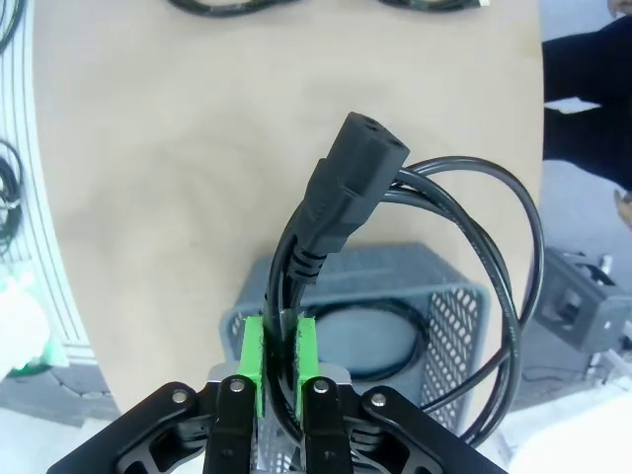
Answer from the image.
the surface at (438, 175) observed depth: 36 cm
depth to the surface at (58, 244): 37 cm
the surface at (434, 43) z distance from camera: 31 cm
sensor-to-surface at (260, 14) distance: 30 cm
